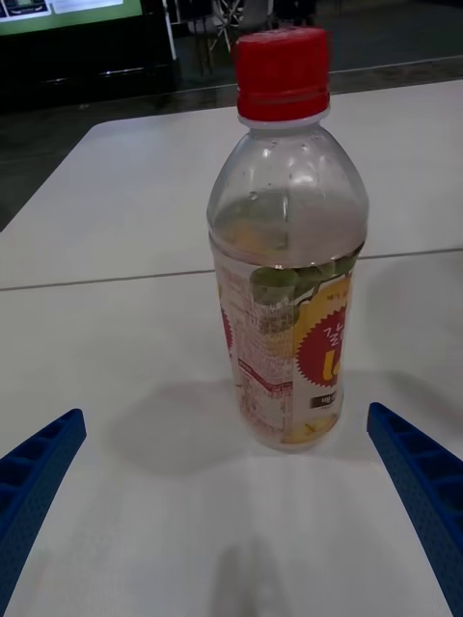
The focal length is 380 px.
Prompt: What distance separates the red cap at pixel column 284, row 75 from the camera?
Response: ~12 centimeters.

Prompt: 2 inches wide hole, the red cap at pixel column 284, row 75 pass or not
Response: Yes.

